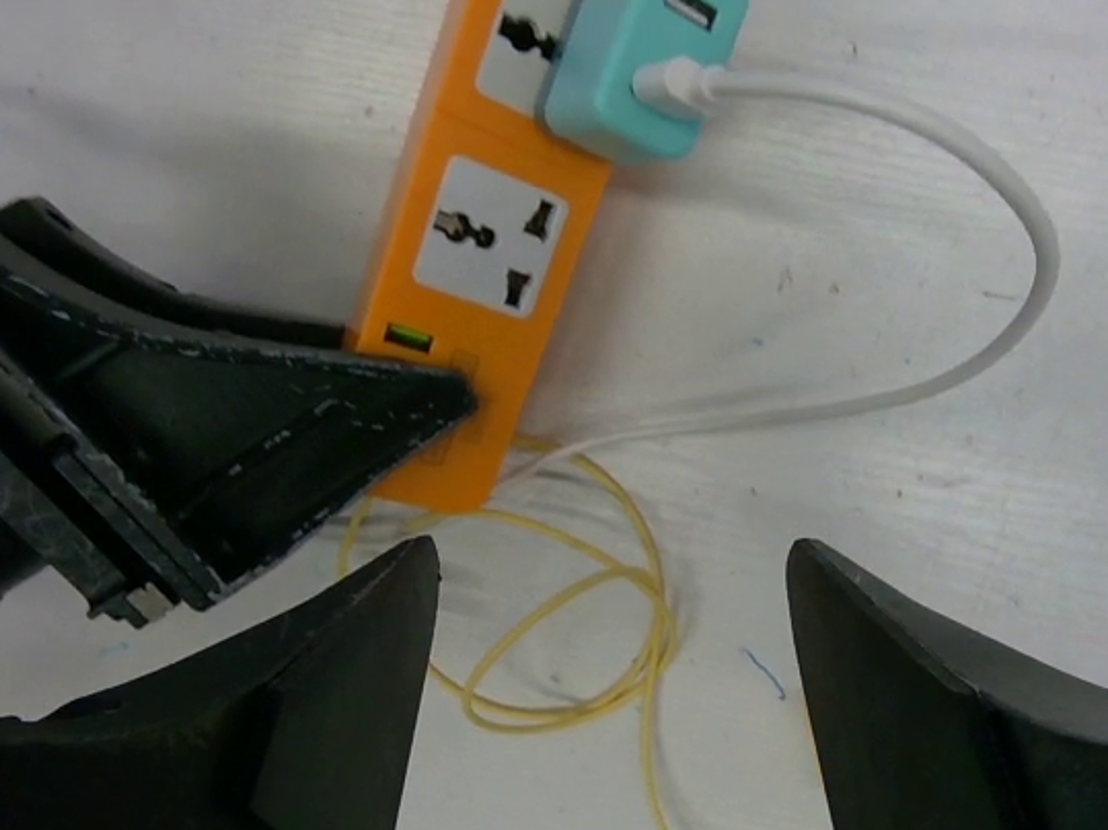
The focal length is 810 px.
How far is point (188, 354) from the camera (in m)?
0.181
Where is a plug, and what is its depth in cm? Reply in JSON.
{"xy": [646, 9], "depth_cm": 15.8}
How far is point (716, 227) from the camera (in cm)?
24.3
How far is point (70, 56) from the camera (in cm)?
25.9
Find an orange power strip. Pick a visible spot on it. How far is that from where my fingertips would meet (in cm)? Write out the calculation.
Where the fingertips would meet: pixel (611, 560), depth ≈ 14.9 cm
Orange power strip: pixel (490, 208), depth ≈ 20.5 cm
Forward = object depth - fingertip depth = 20.5 - 14.9 = 5.6 cm
Right of the fingertips ≈ -3.1 cm
Down from the fingertips ≈ -8.2 cm
Straight-line distance = √(forward² + right² + down²) = √(5.6² + (-3.1)² + (-8.2)²) = 10.4 cm
